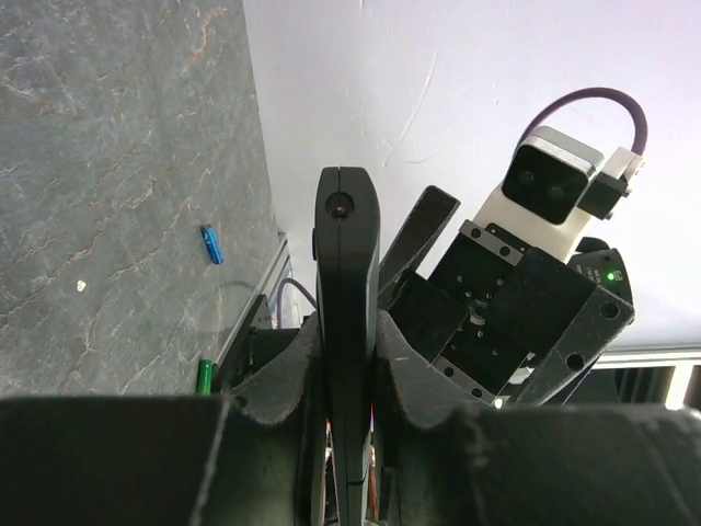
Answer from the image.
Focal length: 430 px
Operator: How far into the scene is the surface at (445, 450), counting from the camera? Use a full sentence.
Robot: The surface at (445, 450) has a depth from the camera of 0.044 metres.
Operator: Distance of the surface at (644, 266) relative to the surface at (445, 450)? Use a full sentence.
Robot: The vector from the surface at (445, 450) to the surface at (644, 266) has a length of 0.891 metres.
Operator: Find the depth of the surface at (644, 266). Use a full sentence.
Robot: Relative to the camera, the surface at (644, 266) sits at a depth of 0.773 metres.
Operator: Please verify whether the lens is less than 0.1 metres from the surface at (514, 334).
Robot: No
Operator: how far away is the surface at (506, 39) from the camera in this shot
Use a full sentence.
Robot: In camera coordinates, the surface at (506, 39) has a depth of 0.635 metres.
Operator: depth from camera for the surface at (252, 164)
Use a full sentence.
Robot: The camera is separated from the surface at (252, 164) by 0.591 metres.
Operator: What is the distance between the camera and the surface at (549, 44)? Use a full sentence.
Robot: The distance from the camera to the surface at (549, 44) is 0.636 metres.
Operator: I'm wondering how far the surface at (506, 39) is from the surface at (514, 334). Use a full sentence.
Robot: Measured point to point, the surface at (514, 334) and the surface at (506, 39) are 0.559 metres apart.
